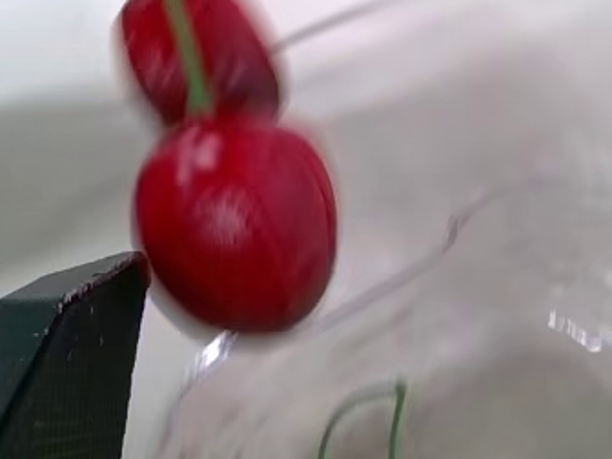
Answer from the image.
The estimated depth of the surface at (x=496, y=381) from the camera is 22.4 centimetres.
The distance between the lens and the surface at (x=79, y=339) is 7.8 centimetres.
As far as I can tell, the surface at (x=403, y=159) is 27.3 centimetres from the camera.
The scene depth at the surface at (x=408, y=81) is 29.2 centimetres.
For the surface at (x=186, y=228) versus the surface at (x=605, y=436), the deeper object is the surface at (x=605, y=436).
The surface at (x=281, y=237) appears at a camera distance of 9.0 centimetres.
